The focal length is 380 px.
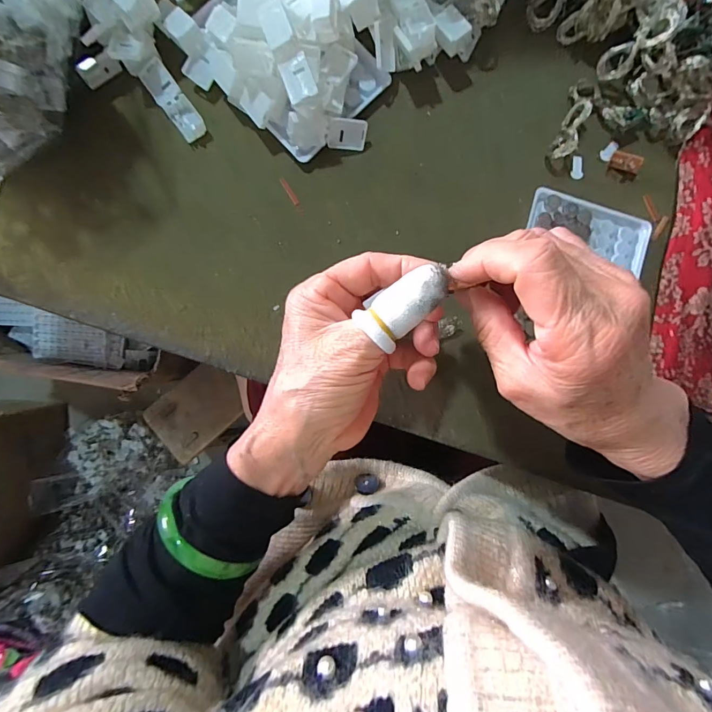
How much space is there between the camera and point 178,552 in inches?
8.71

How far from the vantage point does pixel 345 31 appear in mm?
260

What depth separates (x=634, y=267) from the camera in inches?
11.42

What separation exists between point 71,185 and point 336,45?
21.1 centimetres

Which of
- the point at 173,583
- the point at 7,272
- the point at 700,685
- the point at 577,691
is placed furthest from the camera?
the point at 7,272

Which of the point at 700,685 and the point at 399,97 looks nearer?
the point at 700,685

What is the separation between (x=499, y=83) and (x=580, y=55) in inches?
2.71

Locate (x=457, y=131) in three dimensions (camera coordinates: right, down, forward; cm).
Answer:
(7.9, -17.4, 29.4)

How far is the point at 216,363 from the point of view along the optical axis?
0.277 meters

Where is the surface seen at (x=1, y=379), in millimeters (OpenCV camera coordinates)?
(-865, 56, 941)

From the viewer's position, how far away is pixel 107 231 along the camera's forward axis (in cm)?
27.3

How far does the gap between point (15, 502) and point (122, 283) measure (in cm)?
79.5

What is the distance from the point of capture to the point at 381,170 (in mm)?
287

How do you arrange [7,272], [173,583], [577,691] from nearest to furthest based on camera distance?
[577,691] → [173,583] → [7,272]

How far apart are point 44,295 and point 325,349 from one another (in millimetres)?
225

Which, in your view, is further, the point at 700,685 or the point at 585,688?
the point at 700,685

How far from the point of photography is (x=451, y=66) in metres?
0.292

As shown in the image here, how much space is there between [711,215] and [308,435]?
1.109 ft

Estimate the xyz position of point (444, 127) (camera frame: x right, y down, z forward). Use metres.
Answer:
(0.069, -0.177, 0.293)

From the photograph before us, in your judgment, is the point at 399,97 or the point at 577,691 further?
the point at 399,97

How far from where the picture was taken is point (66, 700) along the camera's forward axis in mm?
190

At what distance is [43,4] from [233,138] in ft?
0.378

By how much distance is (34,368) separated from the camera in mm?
686
